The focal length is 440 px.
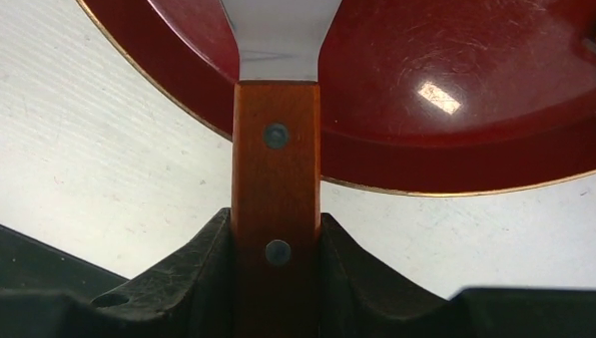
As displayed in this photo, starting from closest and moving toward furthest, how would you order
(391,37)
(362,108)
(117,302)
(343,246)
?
(117,302), (343,246), (391,37), (362,108)

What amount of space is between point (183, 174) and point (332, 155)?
0.270ft

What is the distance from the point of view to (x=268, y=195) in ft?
0.383

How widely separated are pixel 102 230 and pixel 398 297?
228 millimetres

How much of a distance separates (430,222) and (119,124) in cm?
17.4

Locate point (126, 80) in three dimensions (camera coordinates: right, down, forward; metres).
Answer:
(-0.078, -0.040, 0.195)

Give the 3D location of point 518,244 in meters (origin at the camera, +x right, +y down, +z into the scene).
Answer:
(0.128, 0.044, 0.256)

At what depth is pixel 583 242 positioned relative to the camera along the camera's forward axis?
0.831ft

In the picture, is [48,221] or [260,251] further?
[48,221]

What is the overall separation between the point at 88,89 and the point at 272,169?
12.8cm

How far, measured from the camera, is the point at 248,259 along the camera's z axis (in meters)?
0.117

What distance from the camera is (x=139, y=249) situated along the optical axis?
26.9cm

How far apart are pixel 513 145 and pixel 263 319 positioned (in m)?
0.147

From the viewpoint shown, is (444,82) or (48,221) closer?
(444,82)

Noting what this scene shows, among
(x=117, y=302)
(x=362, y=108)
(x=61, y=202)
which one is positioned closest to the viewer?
(x=117, y=302)

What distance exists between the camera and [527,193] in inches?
9.12

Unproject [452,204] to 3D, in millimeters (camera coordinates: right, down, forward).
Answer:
(83, 19, 238)

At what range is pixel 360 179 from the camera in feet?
0.641

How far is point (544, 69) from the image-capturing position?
18.4 cm

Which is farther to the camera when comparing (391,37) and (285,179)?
(391,37)

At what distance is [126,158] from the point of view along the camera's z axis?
0.736 ft

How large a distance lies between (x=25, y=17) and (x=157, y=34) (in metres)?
0.061

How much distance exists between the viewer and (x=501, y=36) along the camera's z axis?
175 millimetres
